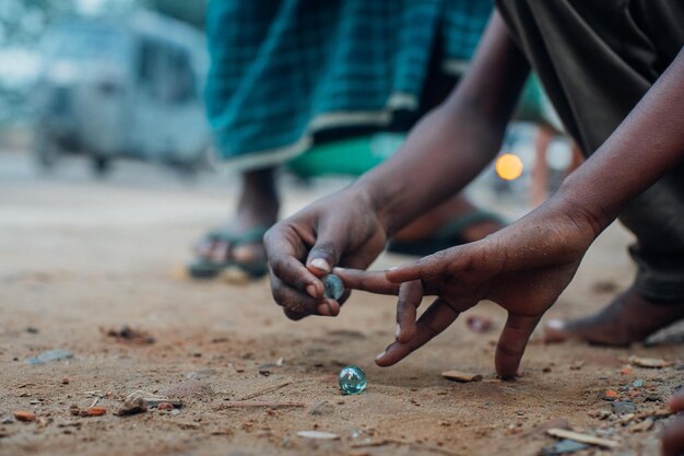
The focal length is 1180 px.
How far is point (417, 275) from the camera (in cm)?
107.7
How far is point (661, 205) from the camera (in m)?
1.240
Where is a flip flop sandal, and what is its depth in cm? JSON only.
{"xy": [444, 235], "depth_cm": 176.1}
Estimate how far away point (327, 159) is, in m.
2.208
